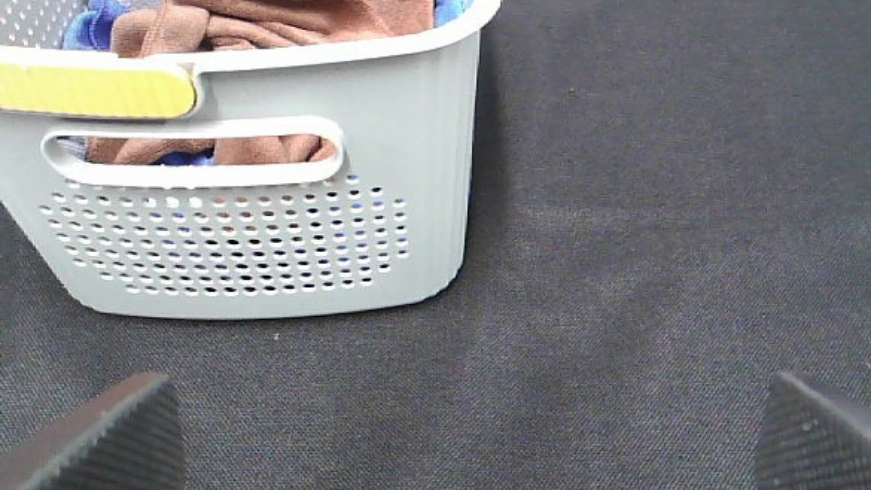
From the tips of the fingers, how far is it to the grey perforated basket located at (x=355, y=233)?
around 25 centimeters
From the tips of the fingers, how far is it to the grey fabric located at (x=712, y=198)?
around 41 centimeters
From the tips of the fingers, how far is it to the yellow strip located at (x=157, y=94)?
around 21 centimeters
